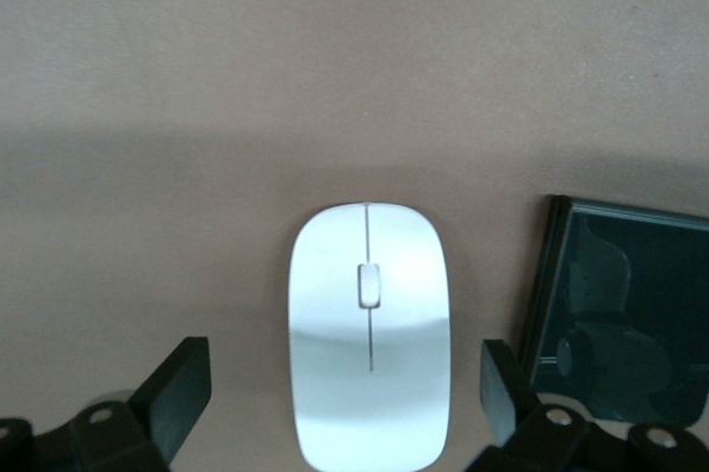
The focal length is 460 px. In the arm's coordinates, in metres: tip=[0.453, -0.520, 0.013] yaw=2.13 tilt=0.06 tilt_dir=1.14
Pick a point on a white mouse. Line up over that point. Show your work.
White mouse: at (371, 335)
Where the gripper would land: (345, 365)
Offset right in the picture ≈ 0.009 m
Offset up in the picture ≈ 0.013 m
Picture right, in the arm's axes = (cos(yaw), sin(yaw)) = (cos(2.13), sin(2.13)) = (-0.531, 0.848)
Picture up, in the arm's axes = (-sin(yaw), cos(yaw)) = (-0.848, -0.531)
Move = offset right × picture right + offset up × picture up = 0.009 × (-0.531, 0.848) + 0.013 × (-0.848, -0.531) = (-0.016, 0.001) m
New position = tip + move = (0.453, -0.520) + (-0.016, 0.001) = (0.437, -0.519) m
Distance to move = √((-0.016)² + 0.001²) = 0.016 m
Lined up before moving (within 0.02 m)? 0.016 < 0.02, so yes
